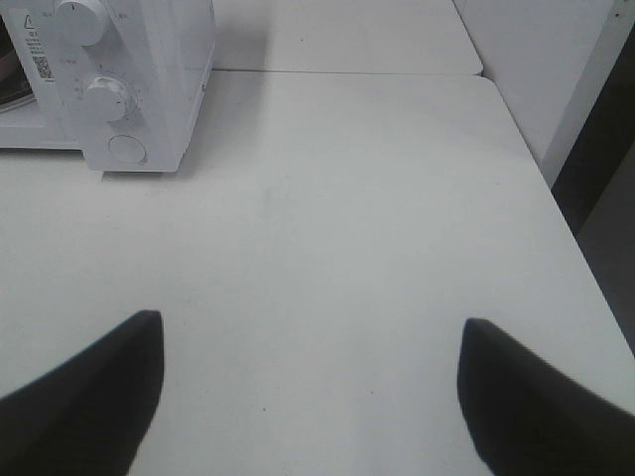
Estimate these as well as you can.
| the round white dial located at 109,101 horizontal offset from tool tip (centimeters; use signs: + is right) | -17.8 |
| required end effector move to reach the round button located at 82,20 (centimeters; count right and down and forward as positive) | -17.7, -7.8, 32.4 |
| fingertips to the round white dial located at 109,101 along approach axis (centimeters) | 35.6 |
